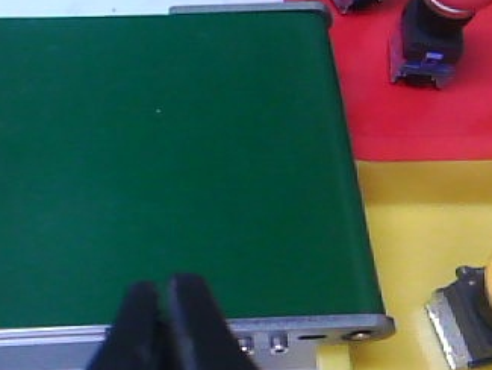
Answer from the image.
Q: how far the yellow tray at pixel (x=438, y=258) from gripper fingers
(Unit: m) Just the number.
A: 0.294
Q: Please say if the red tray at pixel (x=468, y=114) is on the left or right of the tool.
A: right
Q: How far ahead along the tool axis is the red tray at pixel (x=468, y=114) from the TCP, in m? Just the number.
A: 0.297
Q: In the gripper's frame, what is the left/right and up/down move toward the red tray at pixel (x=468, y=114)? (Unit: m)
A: right by 0.166, down by 0.065
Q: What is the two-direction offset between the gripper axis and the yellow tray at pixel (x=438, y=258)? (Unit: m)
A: right by 0.134, down by 0.119
